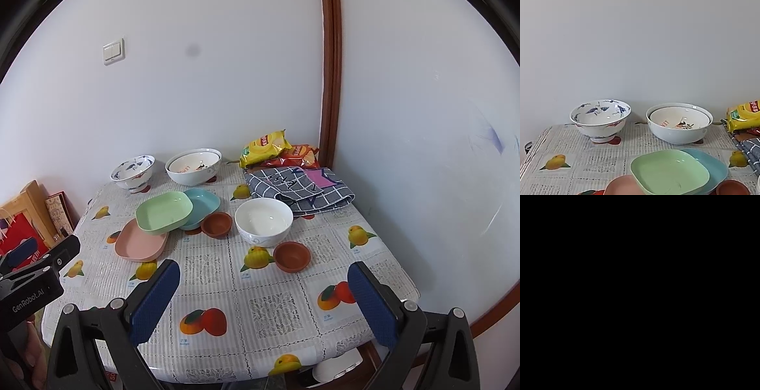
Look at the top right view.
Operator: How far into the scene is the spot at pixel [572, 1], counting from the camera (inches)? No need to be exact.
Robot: 24 inches
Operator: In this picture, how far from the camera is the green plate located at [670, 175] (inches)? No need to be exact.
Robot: 17 inches
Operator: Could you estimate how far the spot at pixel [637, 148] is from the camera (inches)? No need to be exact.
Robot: 23 inches
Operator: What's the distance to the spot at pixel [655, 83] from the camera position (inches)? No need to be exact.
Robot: 28 inches
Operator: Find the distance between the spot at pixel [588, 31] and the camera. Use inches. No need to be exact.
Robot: 26 inches
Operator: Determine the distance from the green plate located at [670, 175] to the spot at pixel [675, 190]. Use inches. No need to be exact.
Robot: 2 inches
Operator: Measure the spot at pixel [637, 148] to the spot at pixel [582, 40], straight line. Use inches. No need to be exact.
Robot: 15 inches
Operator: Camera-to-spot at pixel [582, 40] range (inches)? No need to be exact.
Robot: 26 inches
